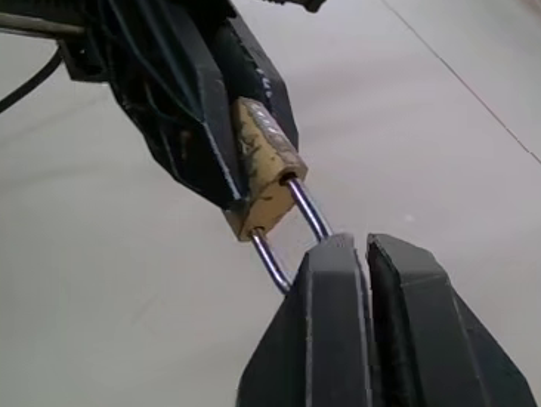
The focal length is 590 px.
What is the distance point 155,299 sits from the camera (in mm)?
260

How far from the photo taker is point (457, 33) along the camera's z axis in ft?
1.373

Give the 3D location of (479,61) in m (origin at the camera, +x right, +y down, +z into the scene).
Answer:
(0.145, -0.098, 0.397)

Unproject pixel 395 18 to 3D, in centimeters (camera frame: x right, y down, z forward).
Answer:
(9.2, -13.6, 42.8)

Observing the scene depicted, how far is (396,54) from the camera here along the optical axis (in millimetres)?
399

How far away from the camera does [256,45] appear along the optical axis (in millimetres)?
150

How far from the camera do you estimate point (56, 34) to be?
0.162m

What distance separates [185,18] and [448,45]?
0.313 metres

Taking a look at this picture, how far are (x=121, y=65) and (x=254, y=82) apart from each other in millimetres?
32

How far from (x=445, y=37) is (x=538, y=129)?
10.5cm

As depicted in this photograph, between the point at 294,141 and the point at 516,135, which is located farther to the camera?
the point at 516,135

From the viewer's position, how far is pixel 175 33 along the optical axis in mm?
133

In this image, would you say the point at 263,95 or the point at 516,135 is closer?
the point at 263,95

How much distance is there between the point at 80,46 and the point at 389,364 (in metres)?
0.137

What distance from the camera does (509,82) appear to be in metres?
0.383

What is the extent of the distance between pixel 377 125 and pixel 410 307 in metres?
0.288

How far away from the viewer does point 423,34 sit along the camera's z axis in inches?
16.38

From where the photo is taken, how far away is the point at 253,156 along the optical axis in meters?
0.125

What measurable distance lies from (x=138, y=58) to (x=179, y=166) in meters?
0.026

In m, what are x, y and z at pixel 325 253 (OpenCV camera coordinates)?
(0.008, 0.007, 0.084)
